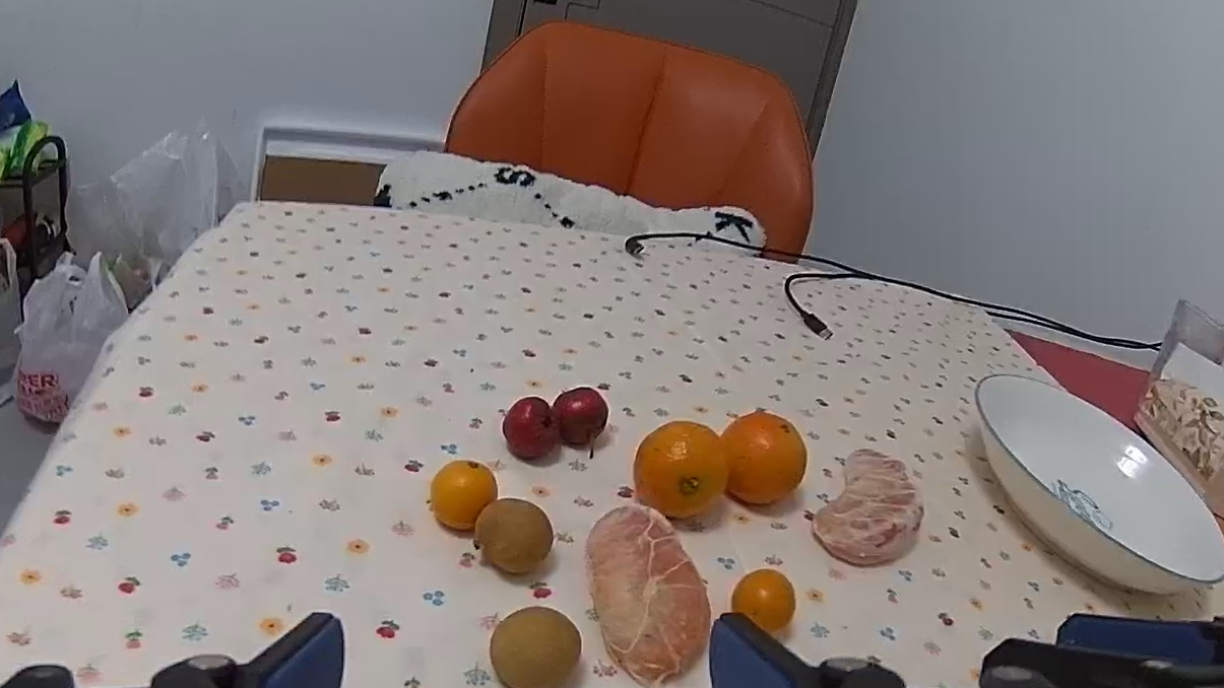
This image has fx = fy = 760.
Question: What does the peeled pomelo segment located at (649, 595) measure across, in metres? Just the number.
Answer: 0.037

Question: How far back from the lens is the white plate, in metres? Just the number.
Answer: 0.402

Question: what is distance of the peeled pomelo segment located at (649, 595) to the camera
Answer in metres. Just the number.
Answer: 0.247

